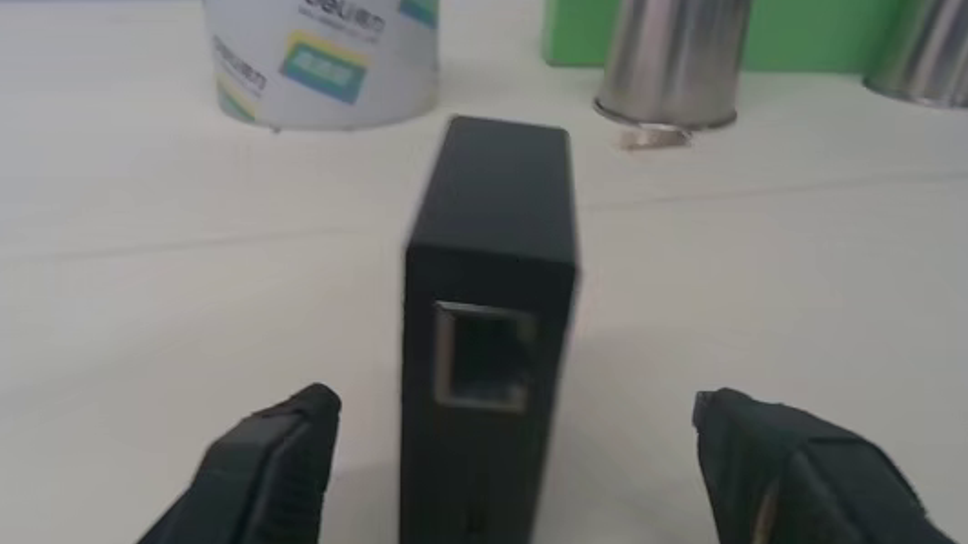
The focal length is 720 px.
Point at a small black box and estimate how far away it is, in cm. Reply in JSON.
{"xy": [492, 239], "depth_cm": 8.4}
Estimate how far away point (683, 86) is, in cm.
29.1
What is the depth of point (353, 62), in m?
0.276
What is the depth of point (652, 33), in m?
0.287
